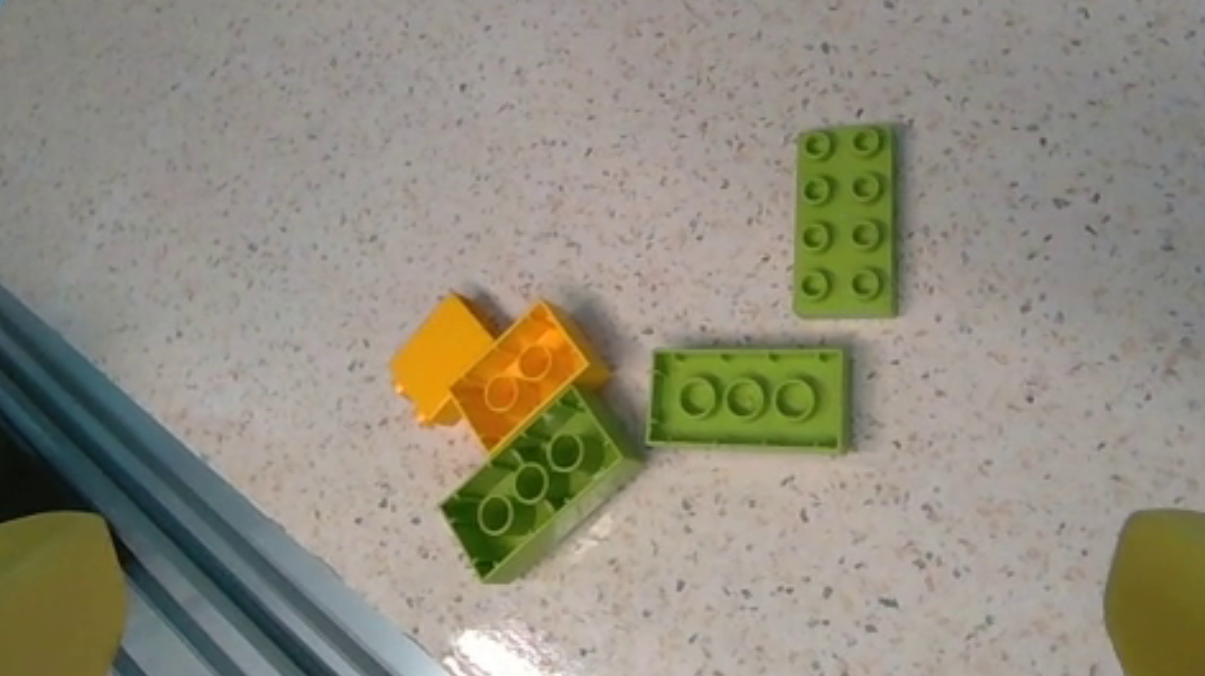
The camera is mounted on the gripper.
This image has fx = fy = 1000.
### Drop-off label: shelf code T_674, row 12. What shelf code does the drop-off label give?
The shelf code is T_674.

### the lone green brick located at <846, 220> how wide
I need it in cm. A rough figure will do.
3

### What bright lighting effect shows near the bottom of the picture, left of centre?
A glare reflection

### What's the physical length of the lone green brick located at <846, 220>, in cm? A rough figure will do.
6

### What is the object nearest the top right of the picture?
It is a green toy building brick with its studs facing up.

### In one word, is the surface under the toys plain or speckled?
Speckled

